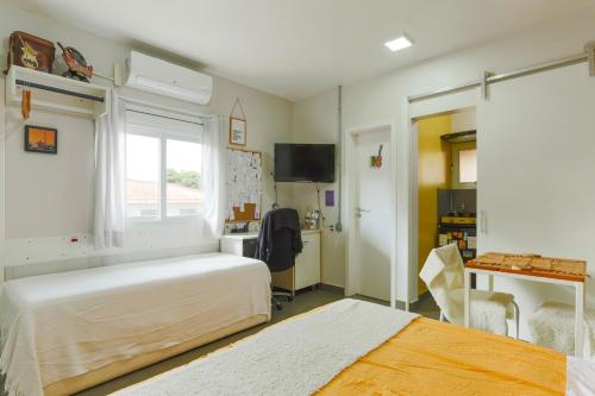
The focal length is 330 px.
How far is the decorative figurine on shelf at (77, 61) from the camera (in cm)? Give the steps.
Opposite edges: (56, 42), (89, 81)
Actual size ≈ 41.8 cm
Size in the image = √((89 - 56)² + (81 - 42)²) = 51 px
Depth = focal length · actual size / size in the image = 330 · 41.8 / 51 = 270.5 cm
